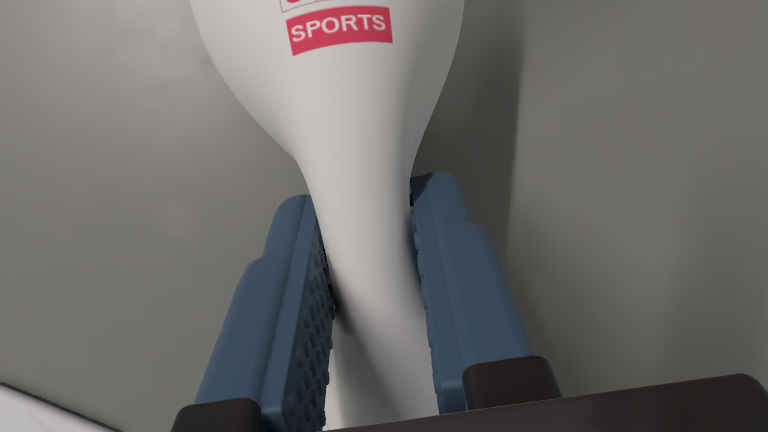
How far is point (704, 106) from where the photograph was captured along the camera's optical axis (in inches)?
6.29

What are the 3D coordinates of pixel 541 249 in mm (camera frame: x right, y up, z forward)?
(50, -11, 168)

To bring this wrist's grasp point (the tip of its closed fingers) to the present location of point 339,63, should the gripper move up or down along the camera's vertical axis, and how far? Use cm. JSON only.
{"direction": "up", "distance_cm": 2.7}

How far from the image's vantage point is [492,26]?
0.522 ft

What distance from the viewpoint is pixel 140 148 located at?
170 mm

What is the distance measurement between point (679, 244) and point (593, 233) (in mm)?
27

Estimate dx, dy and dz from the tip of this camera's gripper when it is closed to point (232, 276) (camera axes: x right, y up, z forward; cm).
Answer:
(-4.7, -1.9, 5.3)

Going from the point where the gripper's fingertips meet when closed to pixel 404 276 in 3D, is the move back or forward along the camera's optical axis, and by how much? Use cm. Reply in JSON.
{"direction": "back", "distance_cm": 2.2}

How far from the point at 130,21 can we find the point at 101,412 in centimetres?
13.1

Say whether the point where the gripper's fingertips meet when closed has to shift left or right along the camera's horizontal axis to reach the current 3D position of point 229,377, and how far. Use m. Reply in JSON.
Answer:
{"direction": "left", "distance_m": 0.018}

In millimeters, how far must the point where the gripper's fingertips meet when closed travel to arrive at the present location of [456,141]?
55

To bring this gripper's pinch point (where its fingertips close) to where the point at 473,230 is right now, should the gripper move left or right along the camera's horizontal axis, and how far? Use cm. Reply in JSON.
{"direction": "right", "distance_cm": 1.8}

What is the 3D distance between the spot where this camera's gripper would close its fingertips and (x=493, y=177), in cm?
5.9

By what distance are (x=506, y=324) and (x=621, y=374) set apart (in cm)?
12.6

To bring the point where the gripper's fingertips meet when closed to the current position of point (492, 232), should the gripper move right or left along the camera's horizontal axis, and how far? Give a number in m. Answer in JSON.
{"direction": "right", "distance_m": 0.037}

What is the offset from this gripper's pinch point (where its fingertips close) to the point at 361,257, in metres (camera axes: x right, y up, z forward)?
(-0.002, -0.007, -0.025)

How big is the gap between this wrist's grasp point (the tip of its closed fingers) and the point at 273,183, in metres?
0.059

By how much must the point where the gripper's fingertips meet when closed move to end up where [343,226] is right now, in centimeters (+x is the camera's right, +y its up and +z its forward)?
(-0.5, -0.1, -2.5)

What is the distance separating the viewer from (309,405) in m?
0.075

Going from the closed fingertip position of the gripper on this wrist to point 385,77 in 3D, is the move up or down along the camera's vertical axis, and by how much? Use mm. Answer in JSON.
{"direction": "up", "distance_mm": 25}
